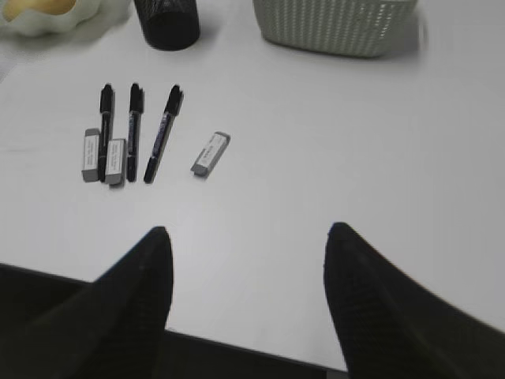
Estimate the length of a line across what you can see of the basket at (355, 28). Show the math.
Actual size ≈ 17.1 cm
Edges: (260, 28), (402, 28)
Apparent size = 402 - 260 = 142 px
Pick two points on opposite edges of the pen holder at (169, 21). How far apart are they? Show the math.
Actual size ≈ 7.2 cm
Edges: (141, 25), (199, 25)
Apparent size = 199 - 141 = 58 px
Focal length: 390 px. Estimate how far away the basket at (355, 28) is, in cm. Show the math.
Depth = focal length × actual size / apparent size = 390 × 17.1 / 142 = 47.0 cm
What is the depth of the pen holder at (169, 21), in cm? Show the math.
Depth = focal length × actual size / apparent size = 390 × 7.2 / 58 = 48.4 cm
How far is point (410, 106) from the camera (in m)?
0.446
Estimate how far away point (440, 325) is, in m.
0.069
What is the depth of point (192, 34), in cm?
50.4
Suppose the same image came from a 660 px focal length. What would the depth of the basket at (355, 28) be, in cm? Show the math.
Depth = focal length × actual size / apparent size = 660 × 17.1 / 142 = 79.5 cm
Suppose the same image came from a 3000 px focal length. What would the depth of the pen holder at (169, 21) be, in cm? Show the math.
Depth = focal length × actual size / apparent size = 3000 × 7.2 / 58 = 372.4 cm
